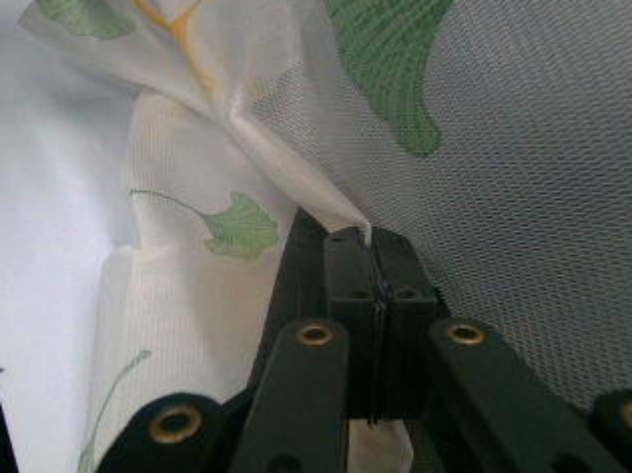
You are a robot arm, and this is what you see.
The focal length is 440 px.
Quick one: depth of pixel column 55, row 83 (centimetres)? Around 25.4 cm
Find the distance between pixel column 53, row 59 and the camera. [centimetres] Around 26.6 cm
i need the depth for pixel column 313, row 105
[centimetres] Around 14.3 cm
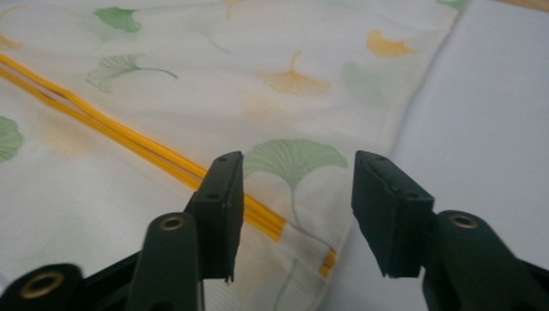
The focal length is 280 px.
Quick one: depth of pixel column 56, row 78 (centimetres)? Around 21.1 cm
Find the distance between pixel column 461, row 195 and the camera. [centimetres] Around 16.8 cm
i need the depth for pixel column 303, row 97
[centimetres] Around 21.2 cm
